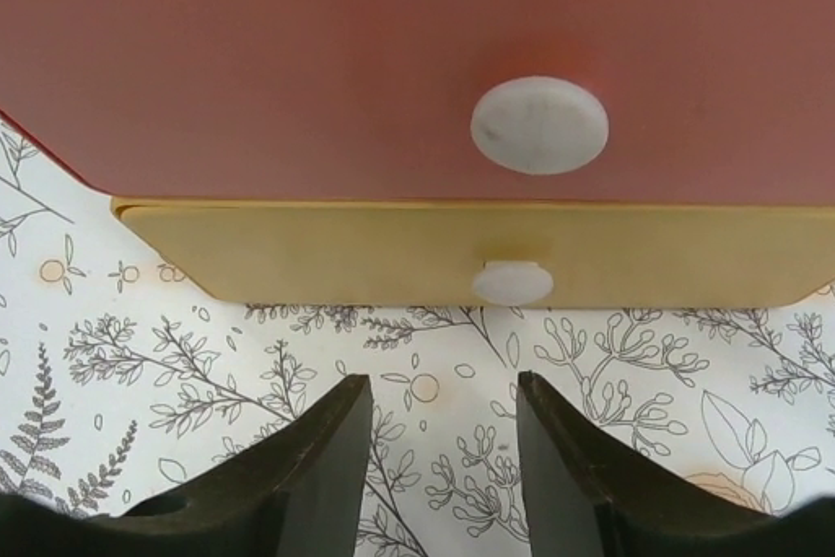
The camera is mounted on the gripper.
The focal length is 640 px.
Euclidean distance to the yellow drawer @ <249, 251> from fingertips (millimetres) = 62
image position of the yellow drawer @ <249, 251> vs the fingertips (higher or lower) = higher
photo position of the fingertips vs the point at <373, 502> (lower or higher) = higher
